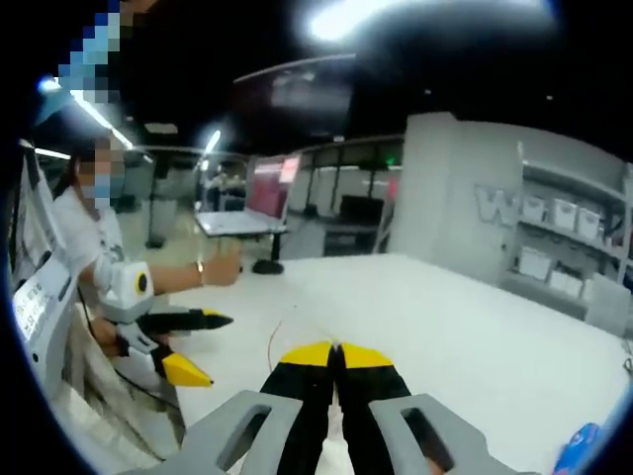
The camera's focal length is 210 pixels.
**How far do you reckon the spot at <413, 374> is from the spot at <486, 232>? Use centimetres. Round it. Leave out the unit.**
278

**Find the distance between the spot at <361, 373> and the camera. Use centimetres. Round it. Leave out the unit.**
7

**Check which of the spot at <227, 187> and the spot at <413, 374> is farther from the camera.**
spot at <227, 187>

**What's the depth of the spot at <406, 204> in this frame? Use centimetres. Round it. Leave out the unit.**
289

